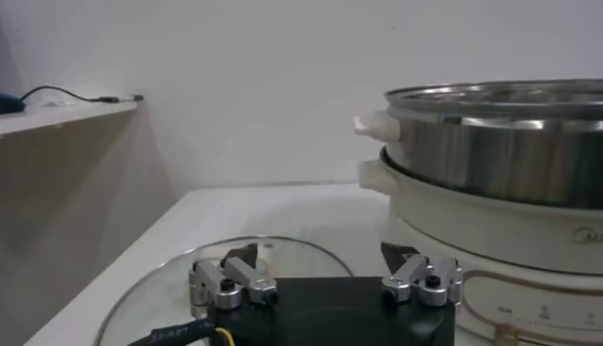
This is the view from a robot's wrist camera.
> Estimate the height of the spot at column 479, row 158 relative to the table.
18.2 cm
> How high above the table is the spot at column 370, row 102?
17.6 cm
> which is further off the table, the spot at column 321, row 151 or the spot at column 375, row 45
The spot at column 375, row 45
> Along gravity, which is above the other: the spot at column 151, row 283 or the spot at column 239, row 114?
The spot at column 239, row 114
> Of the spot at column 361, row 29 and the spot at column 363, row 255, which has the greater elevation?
The spot at column 361, row 29
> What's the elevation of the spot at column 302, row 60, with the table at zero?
26.7 cm
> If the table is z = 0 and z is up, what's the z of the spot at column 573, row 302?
7.3 cm
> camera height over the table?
25.8 cm
